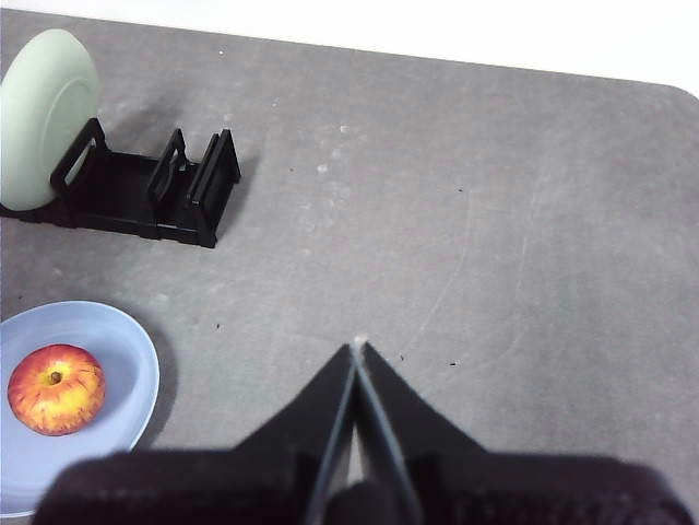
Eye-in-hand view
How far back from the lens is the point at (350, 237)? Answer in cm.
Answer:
58.9cm, roughly.
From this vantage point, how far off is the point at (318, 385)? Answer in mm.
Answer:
Somewhere near 102mm.
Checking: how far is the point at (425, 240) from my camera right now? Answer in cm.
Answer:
It's about 59.1cm away.
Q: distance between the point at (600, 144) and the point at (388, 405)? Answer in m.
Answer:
About 0.717m, straight-line.
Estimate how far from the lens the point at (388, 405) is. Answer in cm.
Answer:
Estimated at 9.3cm.
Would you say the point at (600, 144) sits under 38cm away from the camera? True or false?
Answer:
False.
